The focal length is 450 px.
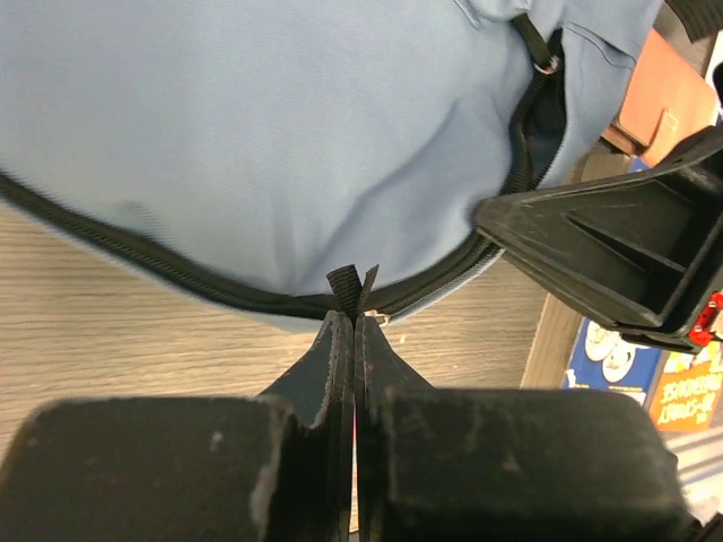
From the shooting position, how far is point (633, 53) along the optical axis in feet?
0.759

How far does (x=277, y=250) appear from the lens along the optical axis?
18.1cm

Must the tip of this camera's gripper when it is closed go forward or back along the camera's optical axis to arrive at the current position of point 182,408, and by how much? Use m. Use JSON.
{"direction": "back", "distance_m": 0.116}

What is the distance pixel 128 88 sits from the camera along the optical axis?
0.493 ft

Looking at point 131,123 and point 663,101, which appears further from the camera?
point 663,101

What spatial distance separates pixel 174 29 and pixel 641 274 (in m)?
0.196

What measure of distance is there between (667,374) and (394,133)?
0.330 metres

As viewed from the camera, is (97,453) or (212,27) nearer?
(97,453)

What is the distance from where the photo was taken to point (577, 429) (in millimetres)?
33

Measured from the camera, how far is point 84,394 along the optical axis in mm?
192

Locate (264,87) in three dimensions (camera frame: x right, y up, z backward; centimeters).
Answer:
(-3.8, 7.3, -17.2)

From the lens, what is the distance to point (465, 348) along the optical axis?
0.957ft

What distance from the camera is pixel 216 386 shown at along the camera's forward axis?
21.9cm

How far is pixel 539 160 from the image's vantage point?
217mm

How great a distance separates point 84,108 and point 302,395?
0.130m

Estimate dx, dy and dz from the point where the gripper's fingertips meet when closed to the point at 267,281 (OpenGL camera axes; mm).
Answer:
(-35, 15, -31)

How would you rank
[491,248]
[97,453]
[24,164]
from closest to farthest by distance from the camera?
[97,453] → [24,164] → [491,248]

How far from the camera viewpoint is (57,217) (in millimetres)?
147

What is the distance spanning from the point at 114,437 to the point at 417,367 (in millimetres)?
254

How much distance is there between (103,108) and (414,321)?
0.618ft

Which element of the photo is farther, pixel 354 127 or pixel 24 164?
pixel 354 127

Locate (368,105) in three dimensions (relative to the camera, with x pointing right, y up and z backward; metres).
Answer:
(0.003, 0.074, -0.195)

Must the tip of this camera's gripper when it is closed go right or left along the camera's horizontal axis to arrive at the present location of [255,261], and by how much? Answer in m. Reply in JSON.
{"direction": "left", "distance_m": 0.039}

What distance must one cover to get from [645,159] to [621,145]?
0.069 ft

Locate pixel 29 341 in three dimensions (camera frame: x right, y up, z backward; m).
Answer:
(-0.136, -0.028, -0.179)

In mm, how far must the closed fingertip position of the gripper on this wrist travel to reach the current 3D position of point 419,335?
130

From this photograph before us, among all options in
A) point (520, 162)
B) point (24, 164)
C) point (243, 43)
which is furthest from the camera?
point (520, 162)
